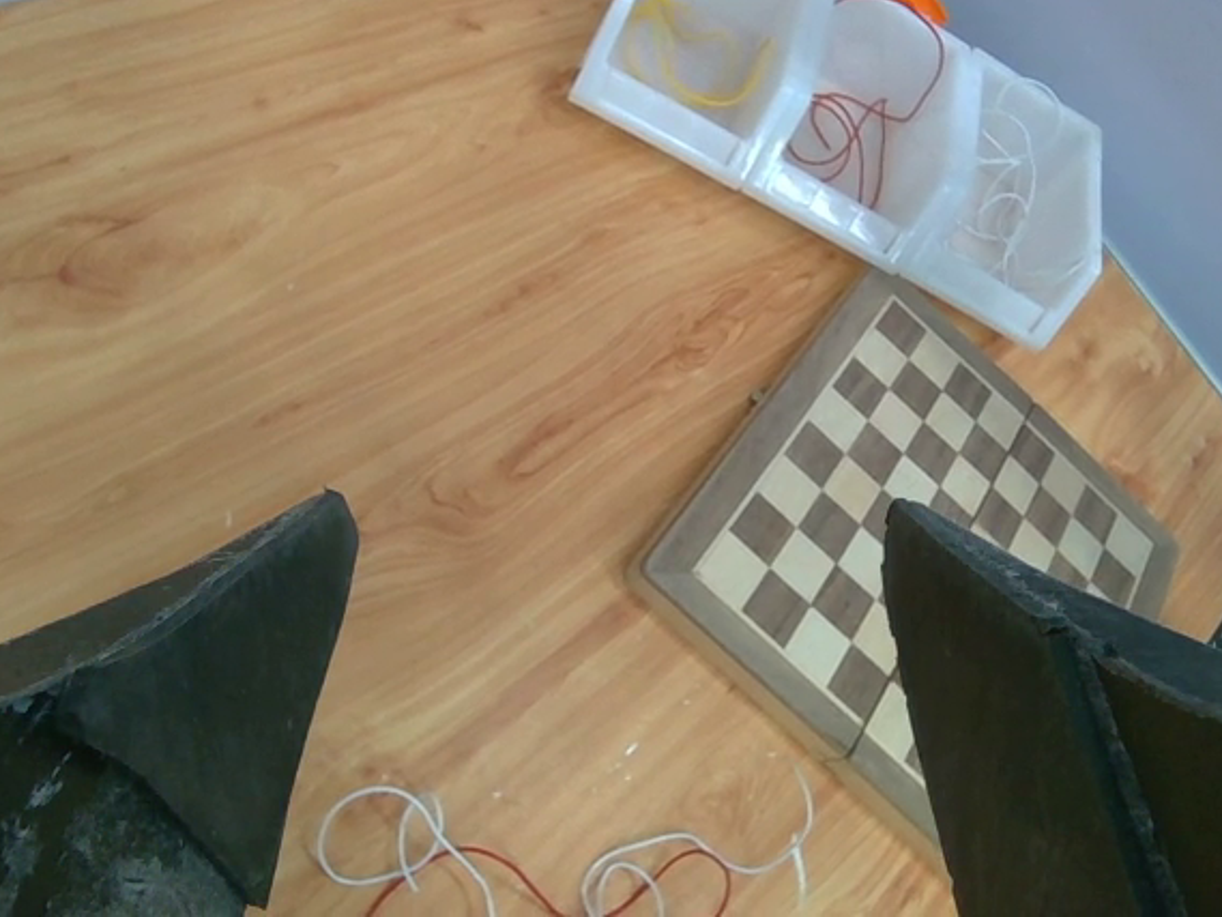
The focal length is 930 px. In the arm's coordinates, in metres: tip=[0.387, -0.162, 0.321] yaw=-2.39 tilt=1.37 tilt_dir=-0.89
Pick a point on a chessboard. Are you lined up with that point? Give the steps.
Chessboard: at (892, 417)
Going straight down, the gripper lands at: (374, 739)
Offset right in the image ≈ 0.281 m
Offset up in the image ≈ 0.200 m
Image right, in the arm's axes = (cos(yaw), sin(yaw)) = (cos(-2.39), sin(-2.39)) = (-0.731, -0.683)
Image up, in the arm's axes = (-sin(yaw), cos(yaw)) = (0.683, -0.731)
Move = offset right × image right + offset up × image up = 0.281 × (-0.731, -0.683) + 0.200 × (0.683, -0.731) = (-0.069, -0.338) m
New position = tip + move = (0.387, -0.162) + (-0.069, -0.338) = (0.318, -0.500) m
Length of the move = √((-0.069)² + (-0.338)²) = 0.345 m
Lined up (within 0.02 m)? 0.345 ≥ 0.02, so no
